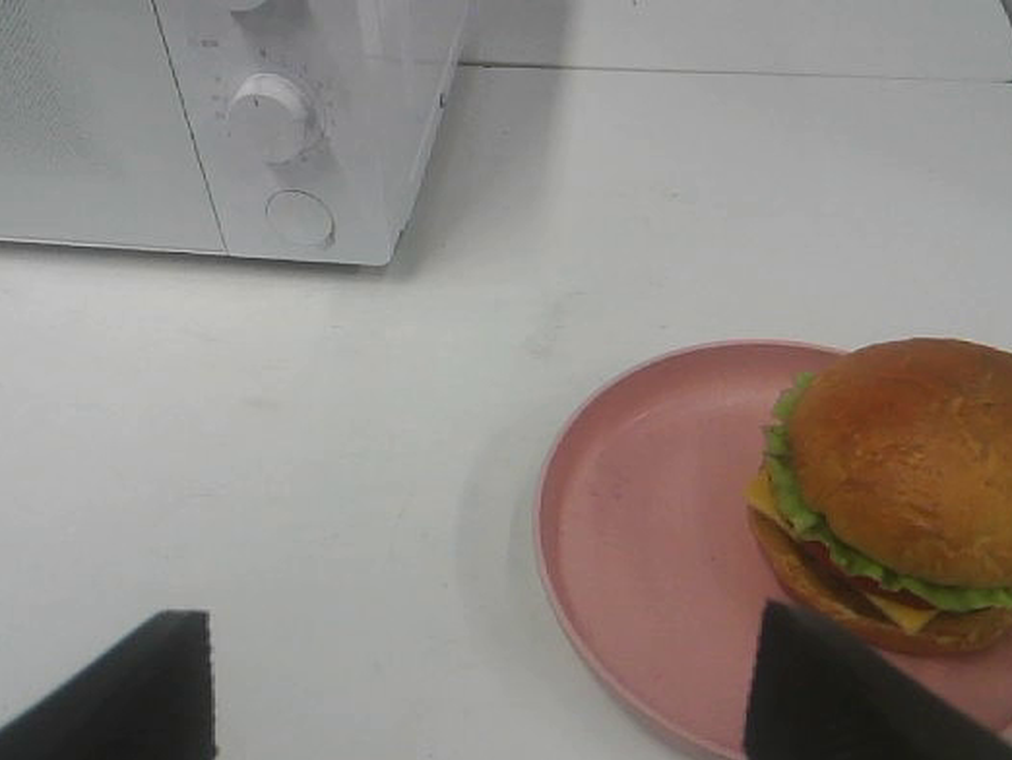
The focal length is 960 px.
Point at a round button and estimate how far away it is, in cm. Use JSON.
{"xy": [299, 214], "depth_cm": 51.0}
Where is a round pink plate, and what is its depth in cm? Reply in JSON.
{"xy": [658, 576], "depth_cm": 40.8}
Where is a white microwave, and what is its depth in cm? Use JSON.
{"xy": [221, 126], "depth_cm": 47.8}
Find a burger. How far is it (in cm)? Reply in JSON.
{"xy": [925, 489], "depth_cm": 32.5}
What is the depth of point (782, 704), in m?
0.109
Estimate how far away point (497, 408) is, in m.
0.479
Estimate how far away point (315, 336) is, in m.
0.520
